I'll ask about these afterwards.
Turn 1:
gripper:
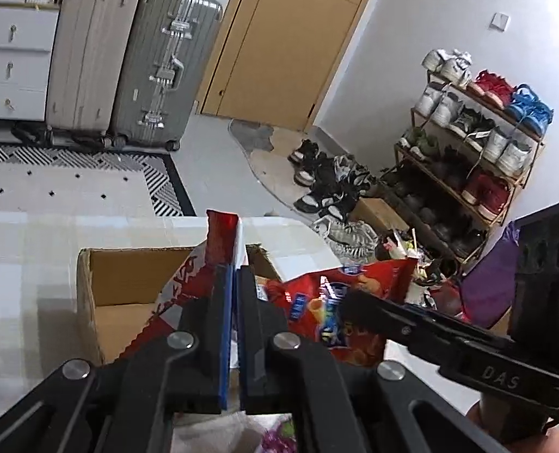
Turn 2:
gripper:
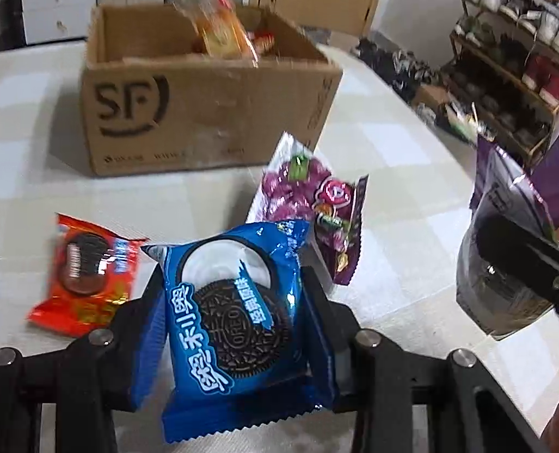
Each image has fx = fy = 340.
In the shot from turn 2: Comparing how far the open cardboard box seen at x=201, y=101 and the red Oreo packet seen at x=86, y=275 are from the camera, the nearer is the red Oreo packet.
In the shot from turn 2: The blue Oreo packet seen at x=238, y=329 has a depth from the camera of 4.2 inches.
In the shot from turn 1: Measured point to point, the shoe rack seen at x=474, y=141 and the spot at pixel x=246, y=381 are 82.8 inches apart.
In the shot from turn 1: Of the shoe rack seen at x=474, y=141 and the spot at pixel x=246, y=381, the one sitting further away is the shoe rack seen at x=474, y=141.
